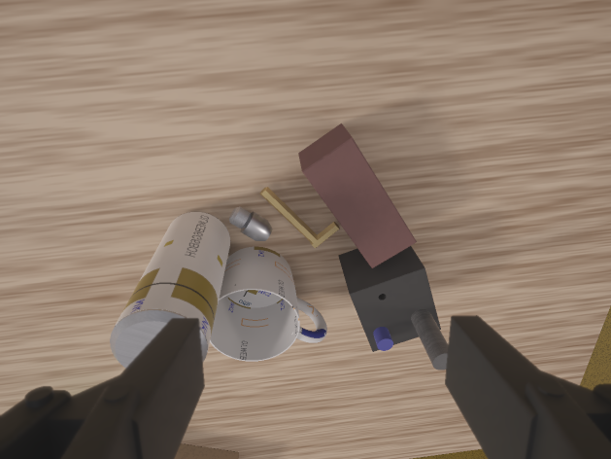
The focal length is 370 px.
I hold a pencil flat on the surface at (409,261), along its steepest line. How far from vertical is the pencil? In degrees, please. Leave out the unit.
0
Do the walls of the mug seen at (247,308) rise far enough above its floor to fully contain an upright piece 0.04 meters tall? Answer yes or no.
yes
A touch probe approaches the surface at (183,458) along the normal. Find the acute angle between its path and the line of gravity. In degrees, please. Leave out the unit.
90
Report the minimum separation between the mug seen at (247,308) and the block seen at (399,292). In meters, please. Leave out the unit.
0.03
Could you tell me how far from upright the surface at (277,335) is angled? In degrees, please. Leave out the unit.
2
